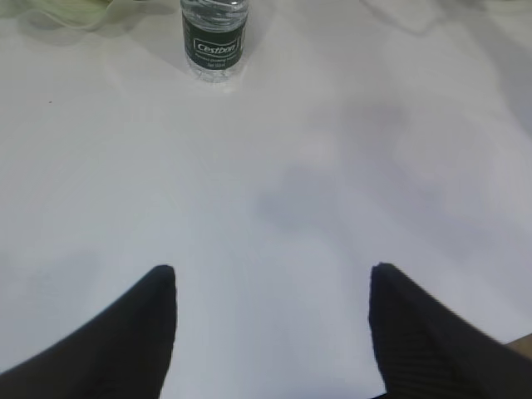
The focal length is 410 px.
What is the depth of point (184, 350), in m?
0.338
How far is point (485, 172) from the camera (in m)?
0.435
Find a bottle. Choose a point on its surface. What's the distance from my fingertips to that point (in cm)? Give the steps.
Where the fingertips would meet: at (273, 293), depth ~ 12.0 cm
Bottle: at (213, 22), depth ~ 35.3 cm
Ahead = object depth - fingertip depth = 35.3 - 12.0 = 23.3 cm
Right of the fingertips ~ -4.8 cm
Down from the fingertips ~ -17.1 cm
Straight-line distance = sqrt(ahead**2 + right**2 + down**2) = sqrt(23.3**2 + (-4.8)**2 + (-17.1)**2) = 29.3 cm
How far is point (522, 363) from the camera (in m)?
0.070
